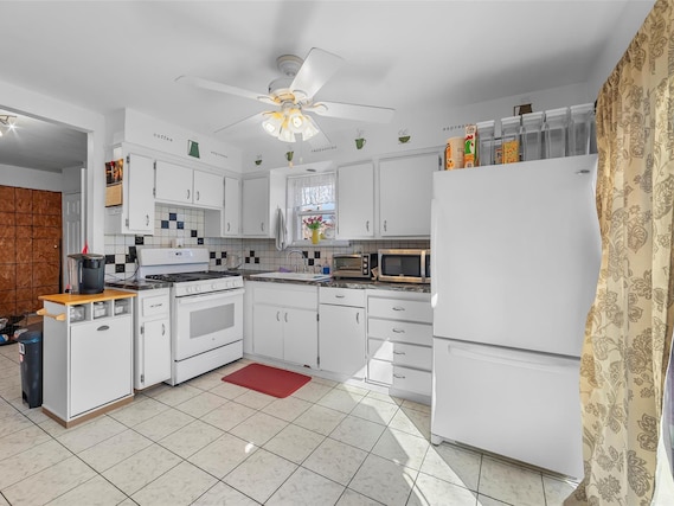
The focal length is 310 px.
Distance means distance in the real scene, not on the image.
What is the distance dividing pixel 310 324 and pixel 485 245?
1788mm

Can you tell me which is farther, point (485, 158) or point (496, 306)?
point (485, 158)

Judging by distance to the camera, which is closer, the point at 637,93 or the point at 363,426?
the point at 637,93

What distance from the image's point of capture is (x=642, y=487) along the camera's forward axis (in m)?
1.09

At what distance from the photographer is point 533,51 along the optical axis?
1.98 meters

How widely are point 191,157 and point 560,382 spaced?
3.74 metres

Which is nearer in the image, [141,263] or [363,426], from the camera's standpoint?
[363,426]

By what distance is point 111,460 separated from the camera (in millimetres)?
1880

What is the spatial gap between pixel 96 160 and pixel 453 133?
3294mm

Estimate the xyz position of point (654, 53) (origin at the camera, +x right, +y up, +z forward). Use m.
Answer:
(1.08, 0.68, 1.06)

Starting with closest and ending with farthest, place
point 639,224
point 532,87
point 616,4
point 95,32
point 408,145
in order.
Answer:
1. point 639,224
2. point 616,4
3. point 95,32
4. point 532,87
5. point 408,145

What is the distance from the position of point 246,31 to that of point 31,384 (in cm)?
299

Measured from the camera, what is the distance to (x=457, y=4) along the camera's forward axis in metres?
1.60

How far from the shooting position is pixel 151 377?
2693 mm

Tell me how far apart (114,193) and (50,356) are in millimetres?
1441

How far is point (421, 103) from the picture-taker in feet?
9.04

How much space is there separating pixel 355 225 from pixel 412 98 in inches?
49.5

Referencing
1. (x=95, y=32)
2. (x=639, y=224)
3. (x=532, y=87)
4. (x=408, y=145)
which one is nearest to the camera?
(x=639, y=224)

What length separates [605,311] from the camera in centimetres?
135

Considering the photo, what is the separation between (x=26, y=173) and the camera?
496 centimetres

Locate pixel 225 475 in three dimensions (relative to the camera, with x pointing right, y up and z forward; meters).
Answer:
(-0.62, -1.24, 1.76)

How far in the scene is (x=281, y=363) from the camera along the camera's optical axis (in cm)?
326

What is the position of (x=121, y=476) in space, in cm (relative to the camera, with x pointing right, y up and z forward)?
(-118, -123, 175)
